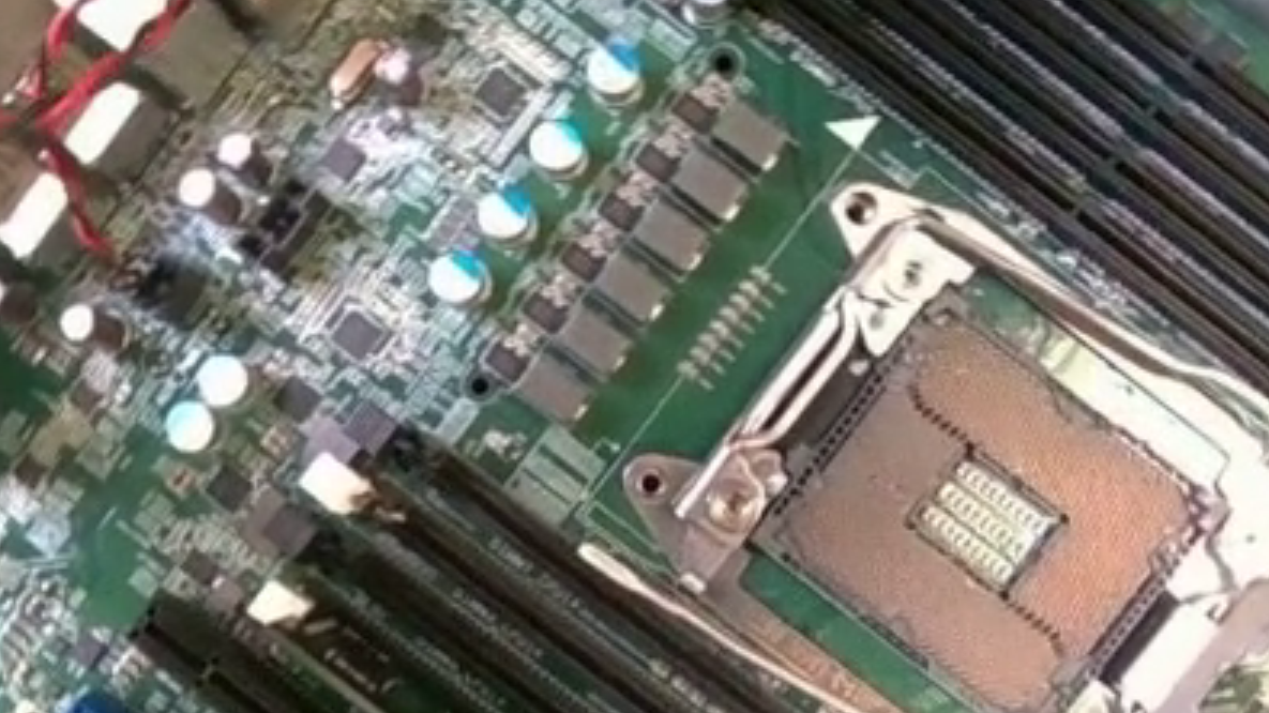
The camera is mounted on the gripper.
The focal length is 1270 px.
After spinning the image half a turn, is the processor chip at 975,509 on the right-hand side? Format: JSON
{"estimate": "no"}
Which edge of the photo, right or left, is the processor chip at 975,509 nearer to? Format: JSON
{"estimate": "right"}
